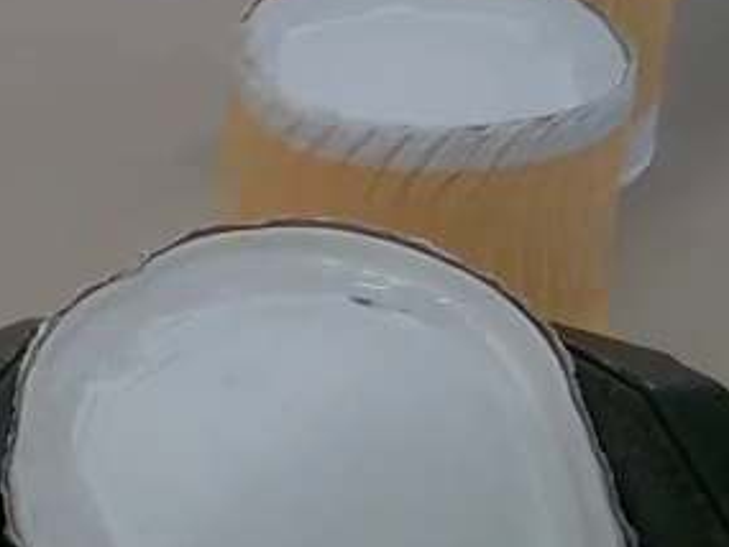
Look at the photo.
Estimate the camera's range to the spot at pixel (95,474). Use a full sentence.
Answer: The spot at pixel (95,474) appears at a camera distance of 2.8 in.
which is nearer, the spot at pixel (395,520) or the spot at pixel (576,218)
Use a full sentence.
Answer: Of the spot at pixel (395,520) and the spot at pixel (576,218), the shallower in depth is the spot at pixel (395,520).
Depth check: is the spot at pixel (607,351) in front of the spot at pixel (60,98) from the camera's point of view? Reply YES or NO.
Answer: YES
Distance from camera: which is greater, the spot at pixel (482,346) or the spot at pixel (431,121)? Use a full sentence.
Answer: Ranking the spot at pixel (482,346) and the spot at pixel (431,121) by depth, the farther comes out as the spot at pixel (431,121).
